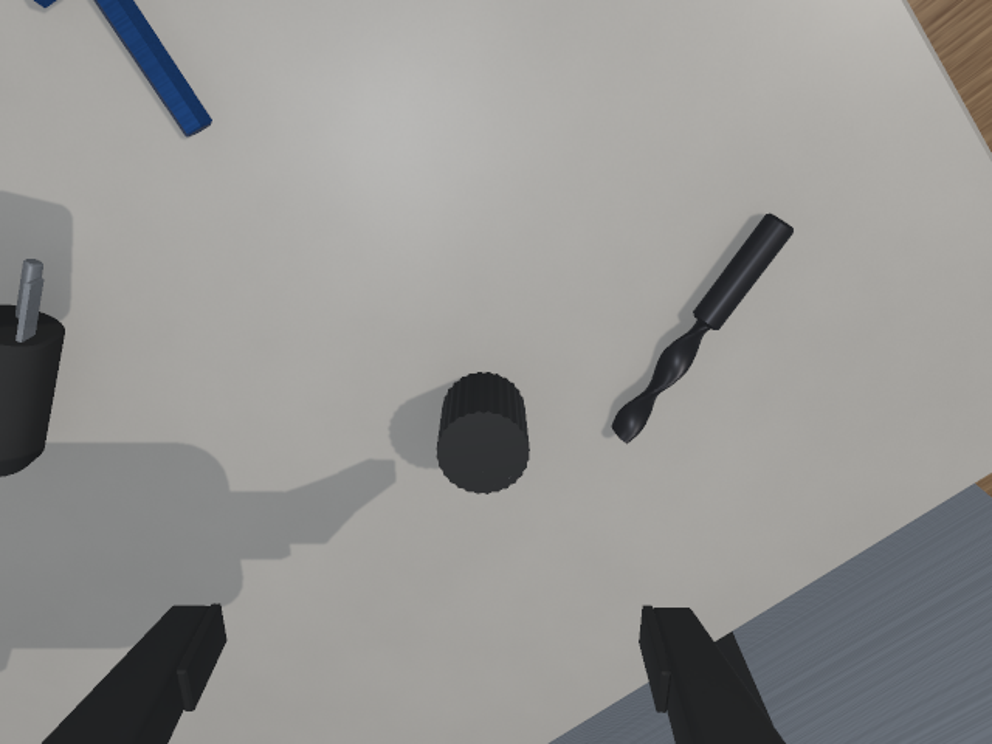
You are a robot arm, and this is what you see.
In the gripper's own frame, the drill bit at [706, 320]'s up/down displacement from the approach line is 2.2 cm up.
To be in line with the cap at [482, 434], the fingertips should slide 0.7 cm right.
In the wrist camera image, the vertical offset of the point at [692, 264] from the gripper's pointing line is 3.6 cm up.
